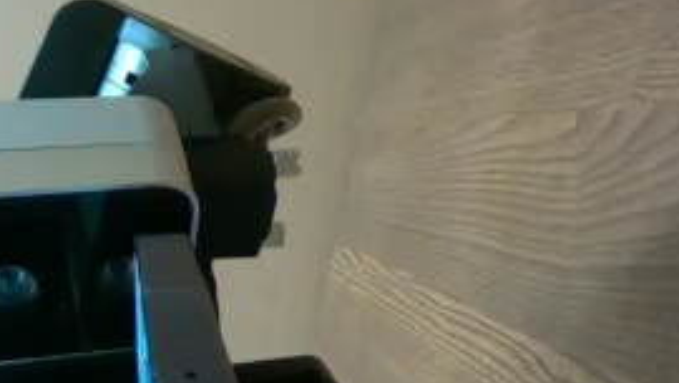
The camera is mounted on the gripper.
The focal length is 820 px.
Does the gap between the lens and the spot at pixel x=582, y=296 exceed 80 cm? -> Nope.
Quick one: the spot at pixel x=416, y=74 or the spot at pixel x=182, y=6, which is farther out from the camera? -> The spot at pixel x=182, y=6.
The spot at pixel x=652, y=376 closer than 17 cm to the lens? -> Nope.
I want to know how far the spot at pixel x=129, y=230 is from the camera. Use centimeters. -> About 13.7 cm.
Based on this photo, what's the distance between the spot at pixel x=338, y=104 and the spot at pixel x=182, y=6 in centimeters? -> About 18.8 cm.
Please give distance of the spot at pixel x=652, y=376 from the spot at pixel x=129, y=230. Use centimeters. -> About 25.8 cm.
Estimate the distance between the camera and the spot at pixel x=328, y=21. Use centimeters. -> About 86.9 cm.
